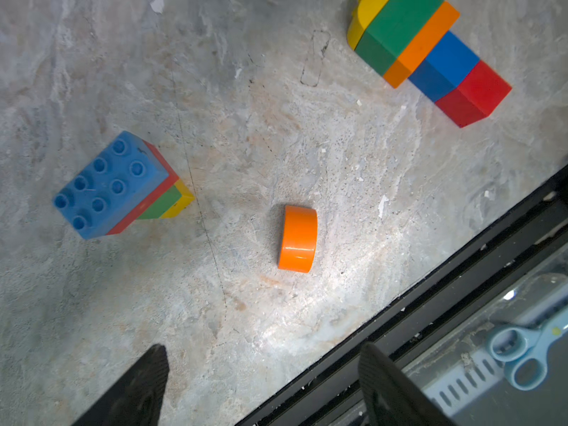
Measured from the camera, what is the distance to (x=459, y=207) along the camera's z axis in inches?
10.67

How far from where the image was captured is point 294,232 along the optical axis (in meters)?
0.23

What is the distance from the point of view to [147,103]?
0.826 feet

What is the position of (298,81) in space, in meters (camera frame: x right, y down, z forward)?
(0.014, -0.131, 0.260)

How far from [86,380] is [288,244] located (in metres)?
0.28

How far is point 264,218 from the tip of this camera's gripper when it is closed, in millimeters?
174

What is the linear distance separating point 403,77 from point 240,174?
0.18 m

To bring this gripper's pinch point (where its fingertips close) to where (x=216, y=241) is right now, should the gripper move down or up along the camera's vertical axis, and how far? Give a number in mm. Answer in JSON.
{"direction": "up", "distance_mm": 22}

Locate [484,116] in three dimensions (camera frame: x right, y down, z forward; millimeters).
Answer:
(182, -83, 240)

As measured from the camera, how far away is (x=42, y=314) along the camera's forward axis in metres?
0.25

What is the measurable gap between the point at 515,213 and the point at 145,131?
403 millimetres

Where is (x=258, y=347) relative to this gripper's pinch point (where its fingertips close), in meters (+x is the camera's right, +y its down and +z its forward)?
(-0.021, 0.088, 0.168)

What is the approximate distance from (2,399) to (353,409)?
1.336 feet

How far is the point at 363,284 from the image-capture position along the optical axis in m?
0.27

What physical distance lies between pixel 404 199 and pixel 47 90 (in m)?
0.41

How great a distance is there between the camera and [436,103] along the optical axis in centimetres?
26.5

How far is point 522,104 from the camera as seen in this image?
0.27 metres

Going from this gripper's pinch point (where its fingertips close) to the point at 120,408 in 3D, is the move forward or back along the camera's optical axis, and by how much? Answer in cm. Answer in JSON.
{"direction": "back", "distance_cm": 3.4}

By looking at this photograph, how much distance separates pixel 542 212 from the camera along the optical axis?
0.27 metres

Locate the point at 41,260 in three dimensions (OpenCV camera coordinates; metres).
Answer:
(-0.280, 0.051, 0.248)

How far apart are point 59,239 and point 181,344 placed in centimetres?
17.9

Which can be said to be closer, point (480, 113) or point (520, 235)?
point (480, 113)

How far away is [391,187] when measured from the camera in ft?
0.88
